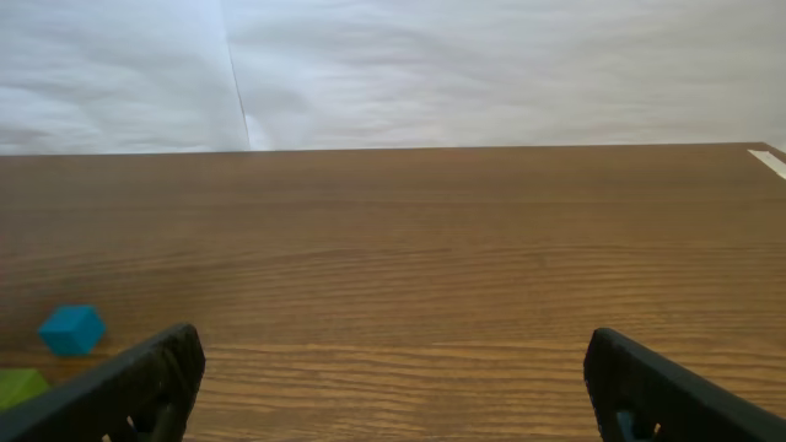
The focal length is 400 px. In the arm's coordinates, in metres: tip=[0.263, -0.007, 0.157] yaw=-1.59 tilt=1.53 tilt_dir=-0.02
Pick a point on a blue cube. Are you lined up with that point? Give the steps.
Blue cube: pixel (71, 329)
Where the gripper would land if lowered vertically: below the image
Gap right in the image ≈ -0.247 m
Gap up in the image ≈ 0.142 m
Image right, in the arm's axes = (cos(yaw), sin(yaw)) = (cos(-1.59), sin(-1.59)) = (-0.019, -1.000)
Image up, in the arm's axes = (-sin(yaw), cos(yaw)) = (1.000, -0.019)
Move = gap right × image right + gap up × image up = -0.247 × (-0.019, -1.000) + 0.142 × (1.000, -0.019) = (0.147, 0.244) m
Target = tip + move = (0.263, -0.007) + (0.147, 0.244) = (0.410, 0.237) m
Distance to move = √(0.147² + 0.244²) = 0.285 m
Lined up (within 0.02 m)? 0.285 ≥ 0.02, so no
